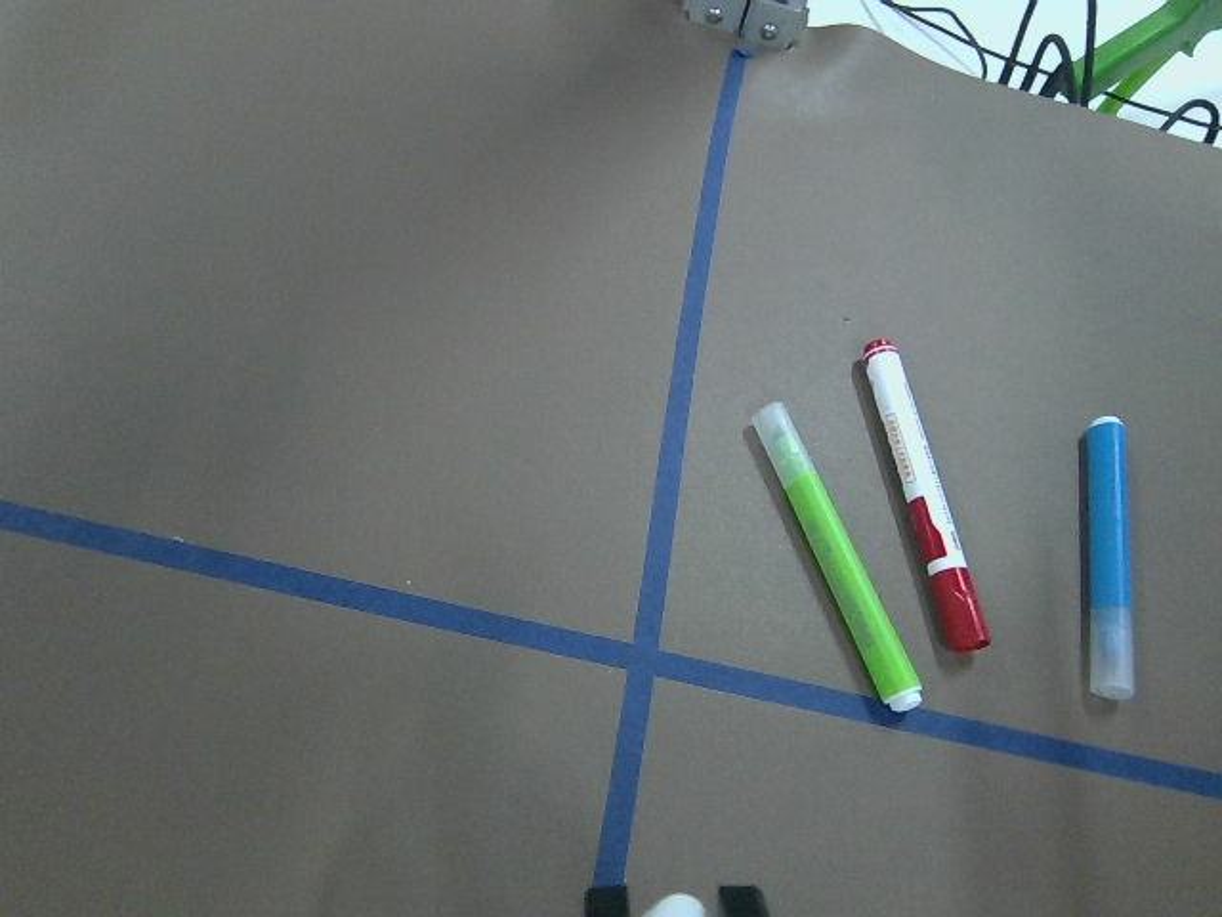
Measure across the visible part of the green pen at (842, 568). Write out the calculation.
Real span: about 13.3 cm
Edges: (767, 407), (909, 710)
Span in pixels = sqrt((909 - 767)^2 + (710 - 407)^2) = 335 px
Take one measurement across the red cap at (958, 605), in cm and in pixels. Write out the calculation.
Real span: about 3.1 cm
Edges: (948, 570), (971, 649)
Span in pixels = sqrt((971 - 948)^2 + (649 - 570)^2) = 82 px
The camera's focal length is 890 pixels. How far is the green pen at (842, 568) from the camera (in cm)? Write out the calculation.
Depth = focal length * real span / span in pixels = 890 * 13.3 / 335 = 35.3 cm
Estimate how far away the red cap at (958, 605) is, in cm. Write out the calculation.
Depth = focal length * real span / span in pixels = 890 * 3.1 / 82 = 33.6 cm
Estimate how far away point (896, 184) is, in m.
0.47
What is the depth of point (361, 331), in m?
0.37
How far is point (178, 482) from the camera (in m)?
0.33
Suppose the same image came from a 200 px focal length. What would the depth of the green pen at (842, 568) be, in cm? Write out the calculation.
Depth = focal length * real span / span in pixels = 200 * 13.3 / 335 = 7.9 cm
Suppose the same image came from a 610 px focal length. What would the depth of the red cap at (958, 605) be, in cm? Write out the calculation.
Depth = focal length * real span / span in pixels = 610 * 3.1 / 82 = 23.1 cm
